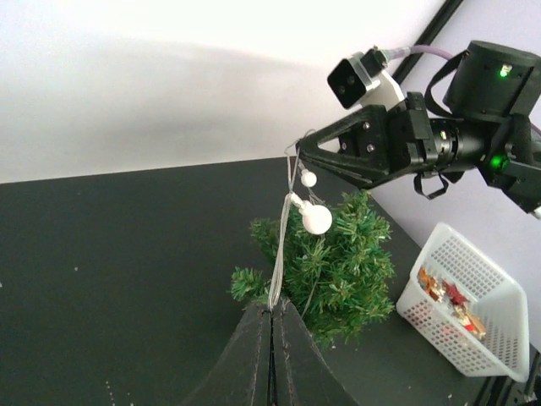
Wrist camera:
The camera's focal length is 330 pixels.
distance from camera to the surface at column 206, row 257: 59.4 cm
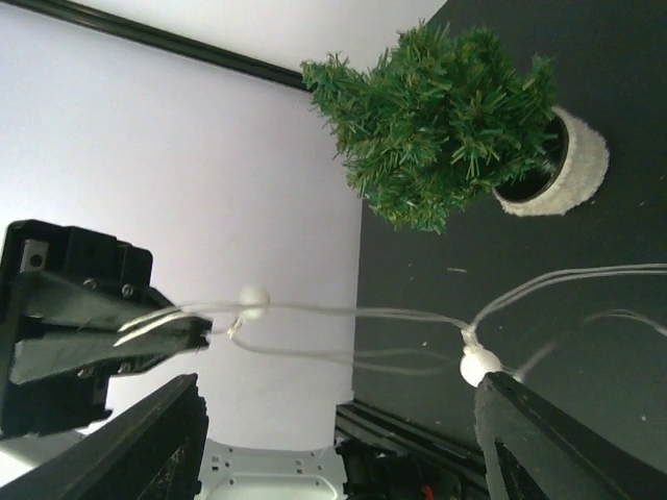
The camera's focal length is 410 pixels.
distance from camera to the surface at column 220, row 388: 80.3 cm
